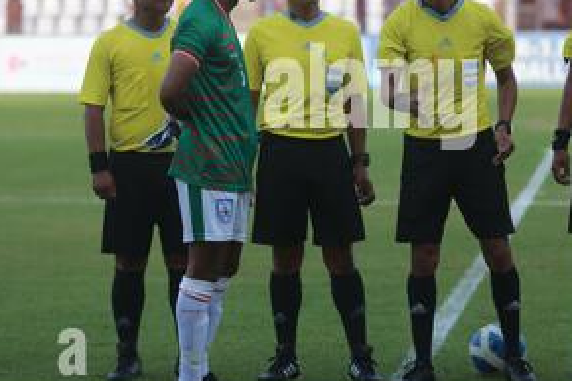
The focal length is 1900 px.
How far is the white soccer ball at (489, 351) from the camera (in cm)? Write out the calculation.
Edge pixels: (487, 323), (487, 374)
Real size ≈ 26.4 cm
Size in the image = 374 − 323 = 51 px
Distance = focal length × real size ÷ size in the image = 1900 × 26.4 ÷ 51 = 983.5 cm
